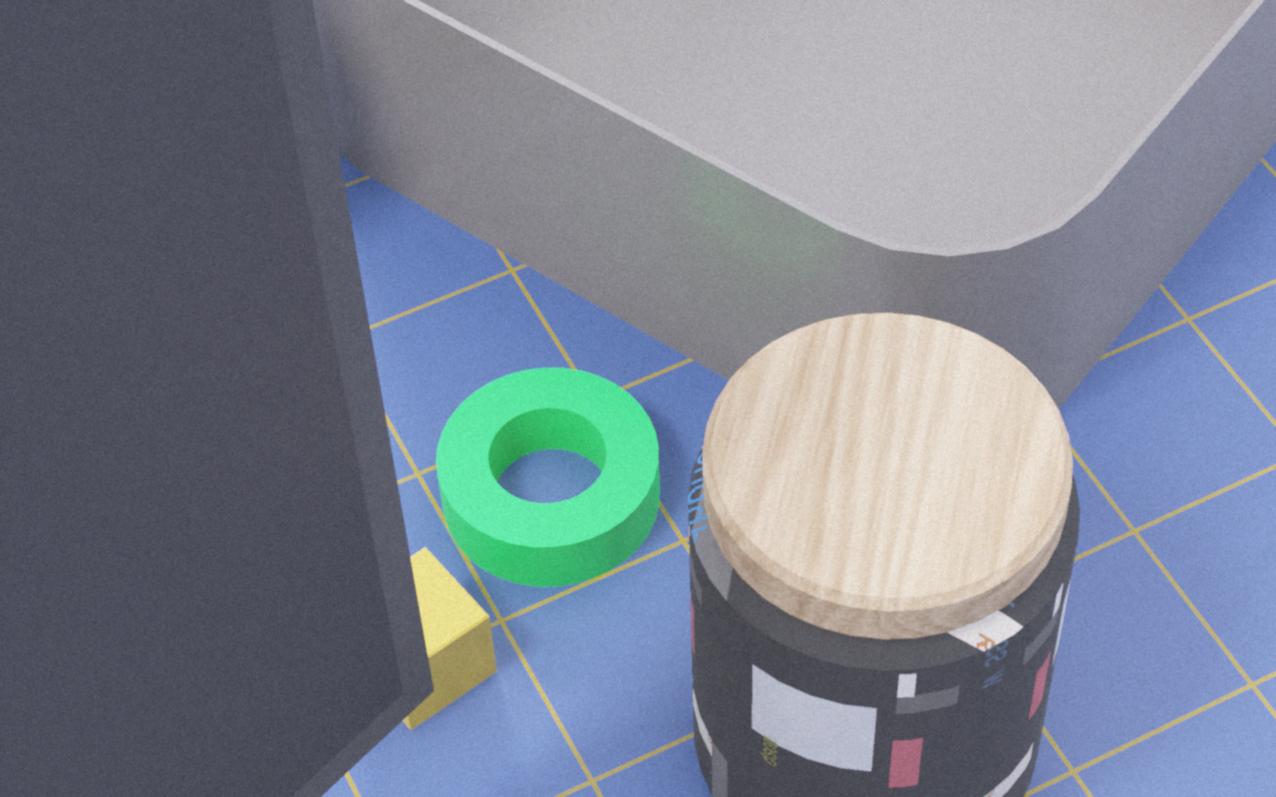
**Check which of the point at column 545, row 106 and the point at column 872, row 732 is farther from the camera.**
The point at column 545, row 106, I'd say.

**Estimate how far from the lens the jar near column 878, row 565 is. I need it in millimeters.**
Estimated at 548 mm.

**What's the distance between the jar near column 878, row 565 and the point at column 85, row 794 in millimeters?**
approx 170 mm

